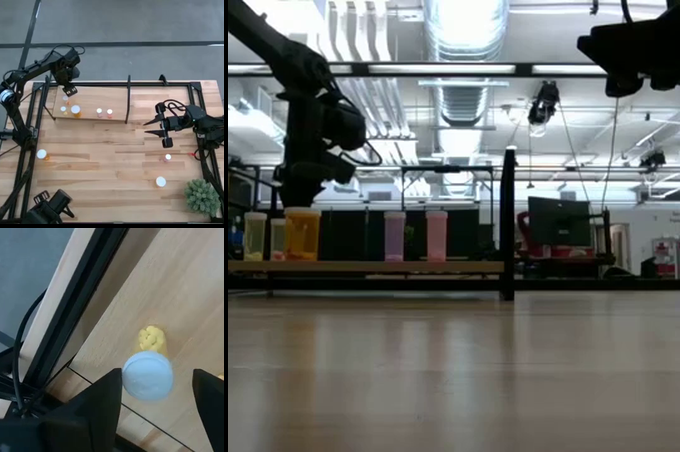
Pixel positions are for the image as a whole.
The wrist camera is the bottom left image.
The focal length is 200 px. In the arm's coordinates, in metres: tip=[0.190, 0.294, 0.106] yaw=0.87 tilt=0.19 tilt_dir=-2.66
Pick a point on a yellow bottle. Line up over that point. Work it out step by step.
Yellow bottle: pixel (150, 369)
Going straight down, the gripper lands at: (158, 377)
Error right in the picture ~ -0.004 m
Error up in the picture ~ 0.009 m
Picture right, in the arm's axes = (cos(yaw), sin(yaw)) = (cos(0.87), sin(0.87)) = (0.645, 0.764)
Picture up, in the arm's axes = (-sin(yaw), cos(yaw)) = (-0.764, 0.645)
Move = error right * picture right + error up * picture up = -0.004 * (0.645, 0.764) + 0.009 * (-0.764, 0.645) = (-0.009, 0.003) m
Target = tip + move = (0.190, 0.294) + (-0.009, 0.003) = (0.181, 0.297) m
Distance to move = sqrt((-0.009)**2 + 0.003**2) = 0.009 m
Lined up to begin with (within 0.02 m)? 0.009 < 0.02, so yes
